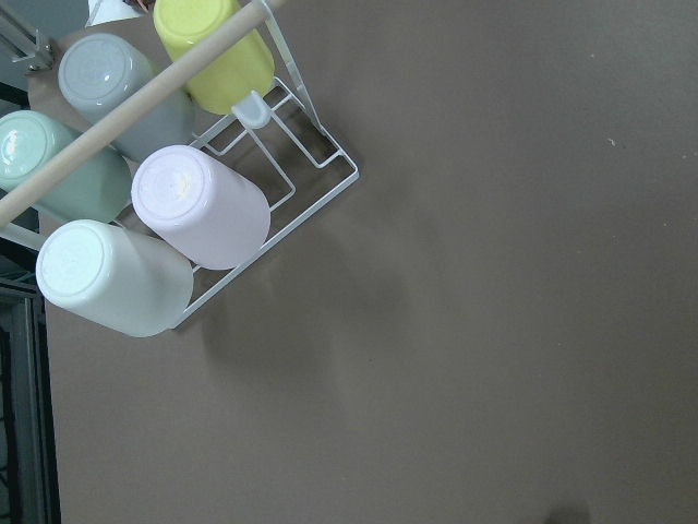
Depth to the spot at pixel <124, 88>, please. Give it in cm.
=> 33.9 cm
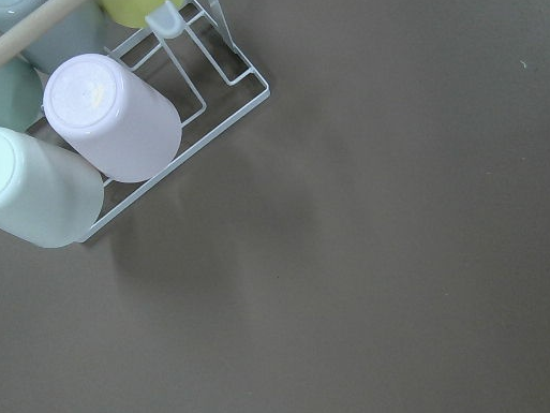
Depth to the spot at pixel <324, 86>, please. Give it in cm.
=> 45.9 cm
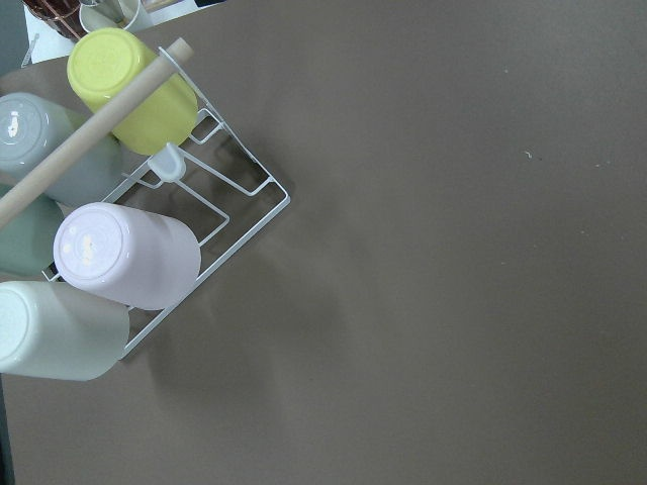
Depth to the spot at pixel <272, 416>, please. Give it in cm.
=> 41.8 cm
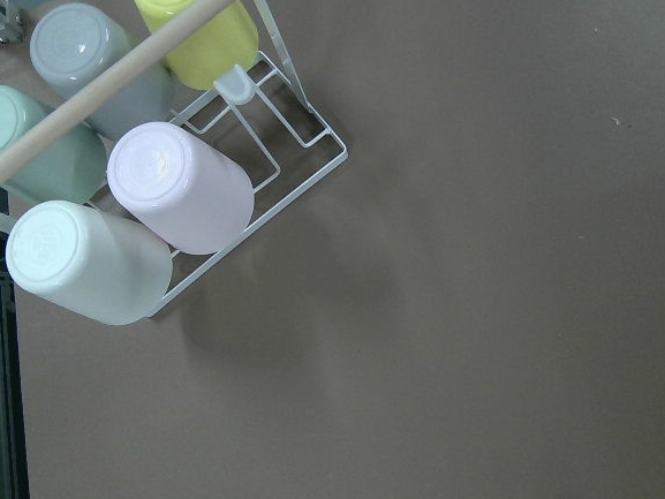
Depth to the spot at pixel <637, 37>, please. Give it in cm.
=> 45.8 cm
